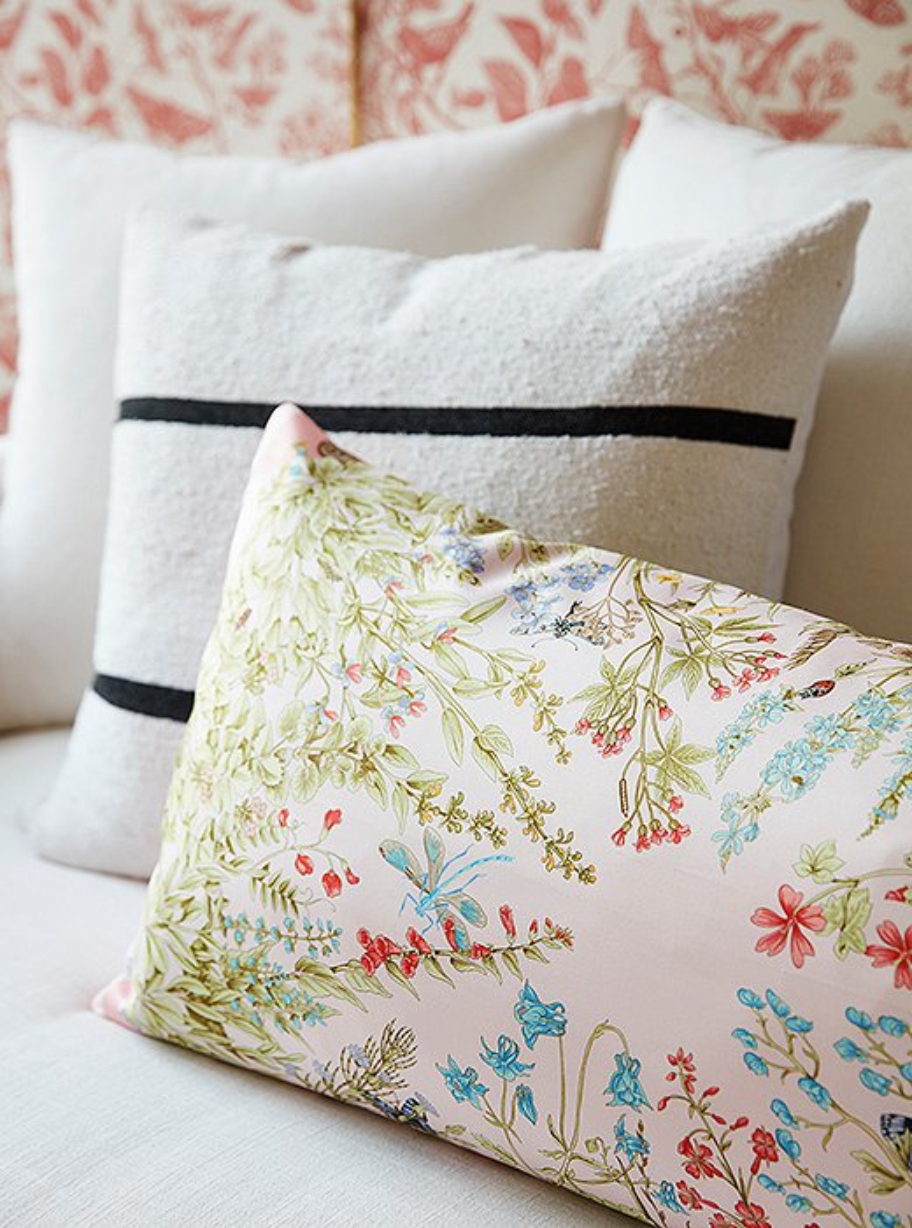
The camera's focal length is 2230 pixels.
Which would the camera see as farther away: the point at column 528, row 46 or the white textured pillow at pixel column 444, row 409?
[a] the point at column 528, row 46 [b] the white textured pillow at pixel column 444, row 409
a

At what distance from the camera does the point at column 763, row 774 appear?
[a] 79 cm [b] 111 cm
b

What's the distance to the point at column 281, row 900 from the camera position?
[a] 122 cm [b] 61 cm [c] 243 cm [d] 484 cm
a

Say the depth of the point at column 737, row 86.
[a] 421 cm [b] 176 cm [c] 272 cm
b

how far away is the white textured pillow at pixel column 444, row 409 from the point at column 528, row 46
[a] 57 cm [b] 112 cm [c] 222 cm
a

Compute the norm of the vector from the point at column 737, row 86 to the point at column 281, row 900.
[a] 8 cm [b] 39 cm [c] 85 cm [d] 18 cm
c

